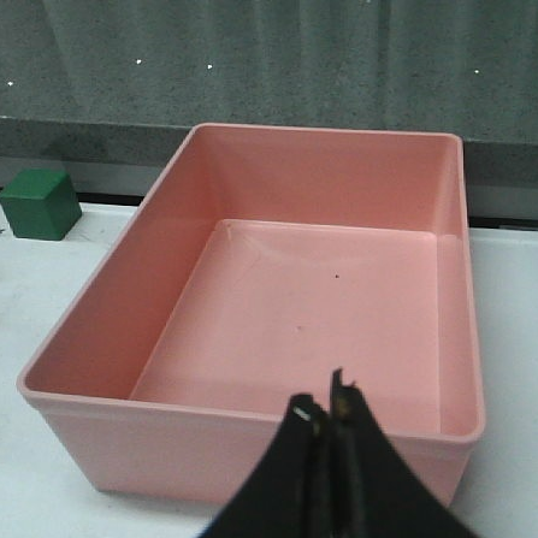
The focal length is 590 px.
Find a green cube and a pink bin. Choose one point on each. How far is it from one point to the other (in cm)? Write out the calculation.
Green cube: at (40, 205), depth ≈ 55.7 cm
Pink bin: at (287, 255), depth ≈ 55.1 cm
Difference across the image ≈ 23.5 cm
Depth difference = 55.7 − 55.1 = 0.6 cm
Distance = √(difference across the image² + depth difference²) = √(23.5² + 0.6²) = 23.5 cm
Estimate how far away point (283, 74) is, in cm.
65.1
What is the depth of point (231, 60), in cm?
68.3
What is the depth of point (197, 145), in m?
0.540
